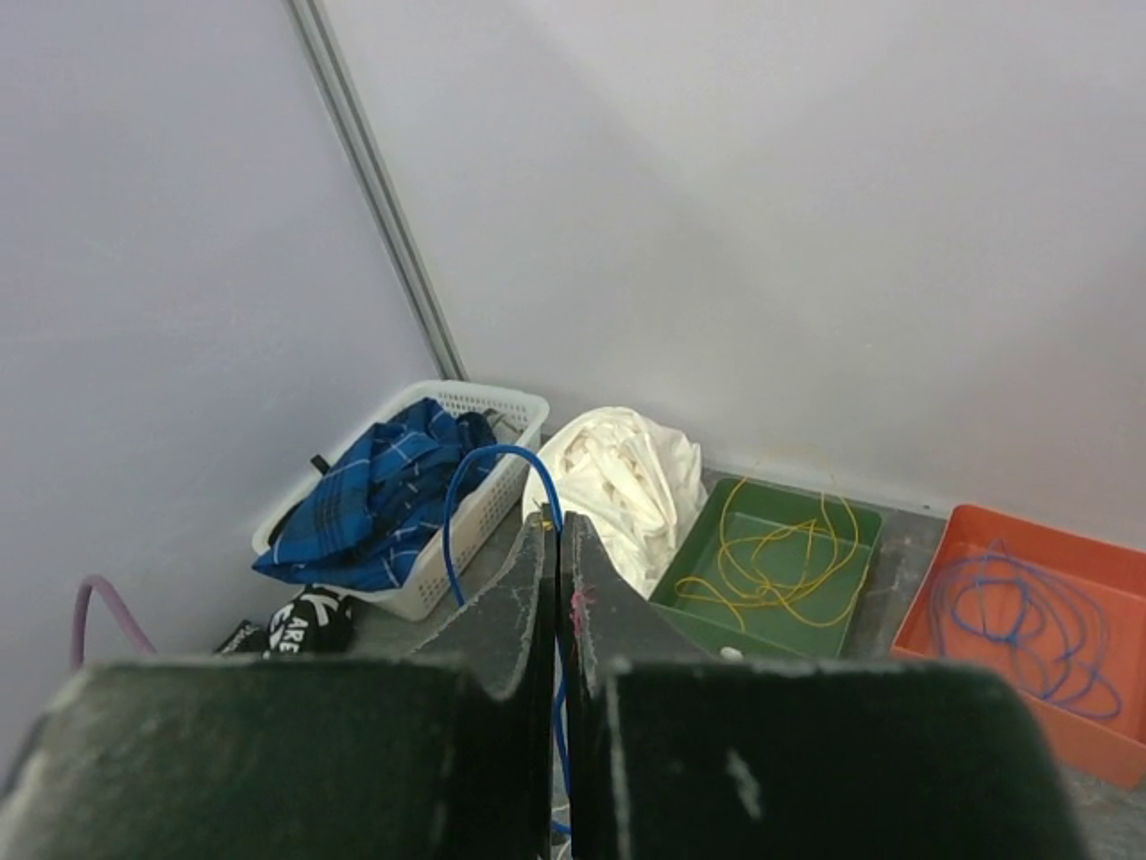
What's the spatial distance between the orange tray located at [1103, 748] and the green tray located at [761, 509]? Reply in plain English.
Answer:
I'd say 36.9 cm.
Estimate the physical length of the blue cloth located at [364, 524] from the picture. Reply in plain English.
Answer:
Roughly 25.4 cm at its longest.
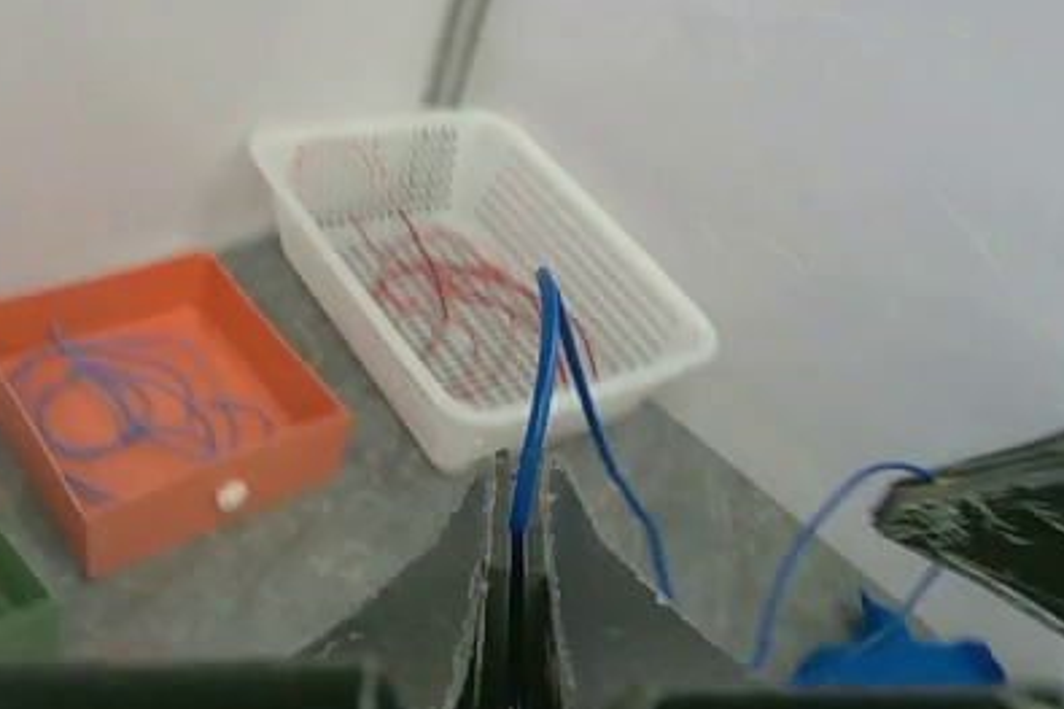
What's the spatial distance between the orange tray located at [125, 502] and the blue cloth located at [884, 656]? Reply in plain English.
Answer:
I'd say 49.9 cm.
